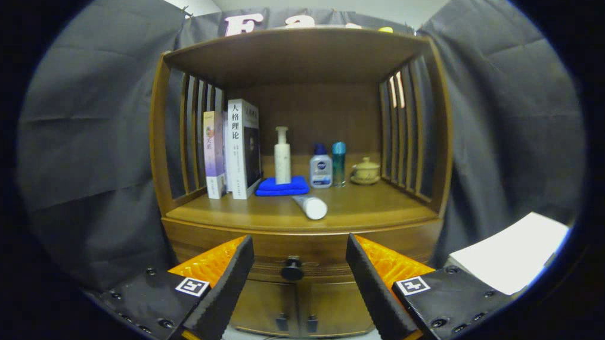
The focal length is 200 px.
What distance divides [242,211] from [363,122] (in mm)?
481

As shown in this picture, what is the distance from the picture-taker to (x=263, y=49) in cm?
33.1

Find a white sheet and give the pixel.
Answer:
[512,252]

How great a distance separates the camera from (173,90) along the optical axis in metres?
0.76

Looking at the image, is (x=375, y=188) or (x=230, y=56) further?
(x=375, y=188)

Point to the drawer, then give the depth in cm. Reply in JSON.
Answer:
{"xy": [299, 249], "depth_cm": 28.9}

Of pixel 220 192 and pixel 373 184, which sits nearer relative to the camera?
pixel 220 192

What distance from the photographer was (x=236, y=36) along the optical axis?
269 millimetres

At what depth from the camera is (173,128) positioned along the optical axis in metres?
0.78

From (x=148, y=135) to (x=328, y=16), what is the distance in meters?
1.40

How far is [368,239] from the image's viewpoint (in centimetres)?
28.4

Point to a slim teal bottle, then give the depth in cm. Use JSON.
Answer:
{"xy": [339, 162], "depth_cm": 53.8}

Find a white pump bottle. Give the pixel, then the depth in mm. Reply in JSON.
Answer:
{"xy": [282, 156], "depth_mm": 531}

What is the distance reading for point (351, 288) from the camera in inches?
11.17

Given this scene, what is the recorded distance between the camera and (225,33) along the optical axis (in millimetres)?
882

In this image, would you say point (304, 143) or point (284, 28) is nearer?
point (284, 28)

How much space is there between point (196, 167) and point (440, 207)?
0.56 metres

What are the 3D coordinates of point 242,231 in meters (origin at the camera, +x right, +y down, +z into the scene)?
(-0.097, 0.116, 0.293)

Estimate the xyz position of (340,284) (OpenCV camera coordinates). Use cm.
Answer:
(6.6, 23.4, 28.5)

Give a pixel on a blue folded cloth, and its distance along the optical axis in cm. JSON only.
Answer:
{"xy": [282, 186], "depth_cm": 48.1}

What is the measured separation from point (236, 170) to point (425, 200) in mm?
427

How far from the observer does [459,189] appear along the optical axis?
75.0 cm

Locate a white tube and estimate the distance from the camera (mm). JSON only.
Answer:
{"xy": [310, 206], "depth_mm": 328}
